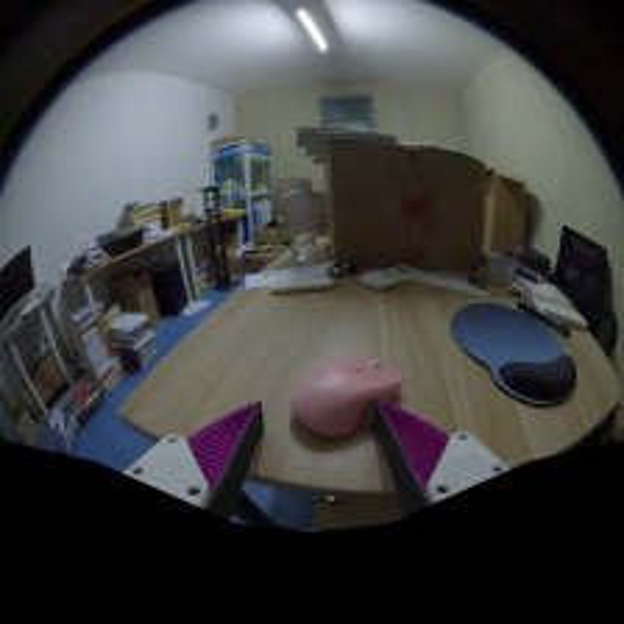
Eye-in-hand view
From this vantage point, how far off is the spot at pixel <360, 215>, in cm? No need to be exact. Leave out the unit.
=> 52
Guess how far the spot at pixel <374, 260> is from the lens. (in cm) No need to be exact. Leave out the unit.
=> 57
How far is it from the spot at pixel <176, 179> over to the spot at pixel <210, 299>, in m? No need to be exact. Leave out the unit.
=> 1.66
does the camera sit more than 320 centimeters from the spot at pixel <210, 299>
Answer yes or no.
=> No.
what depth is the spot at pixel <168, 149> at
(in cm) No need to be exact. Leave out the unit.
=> 203
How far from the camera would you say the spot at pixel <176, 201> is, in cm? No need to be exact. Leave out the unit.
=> 209
